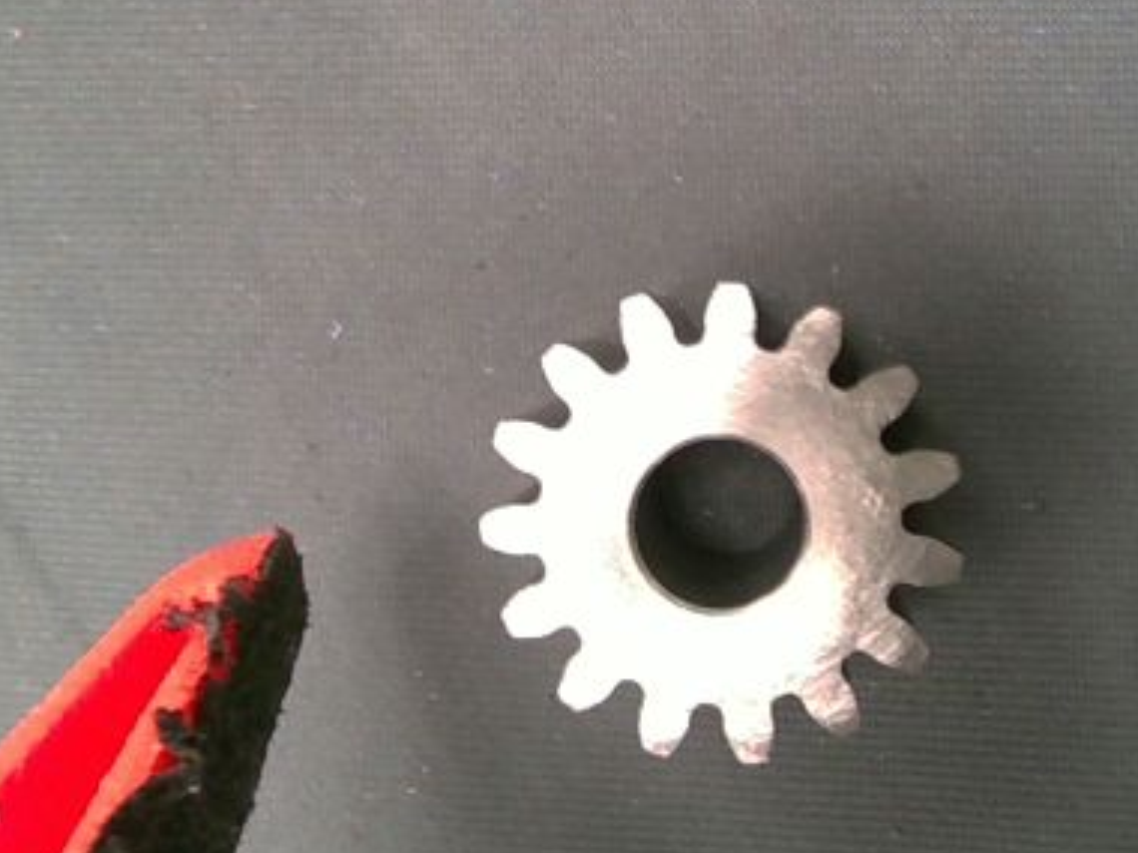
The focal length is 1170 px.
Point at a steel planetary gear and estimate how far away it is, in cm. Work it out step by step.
Pixel: (720, 387)
Edge pixels: (720, 285), (720, 710)
Size in pixels = 710 − 285 = 425 px
Physical size ≈ 3.7 cm
Distance from the camera = focal length × physical size ÷ size in pixels = 1170 × 3.7 ÷ 425 = 10.2 cm
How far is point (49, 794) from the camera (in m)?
0.067
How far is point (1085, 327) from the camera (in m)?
0.121
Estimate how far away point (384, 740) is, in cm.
12.7
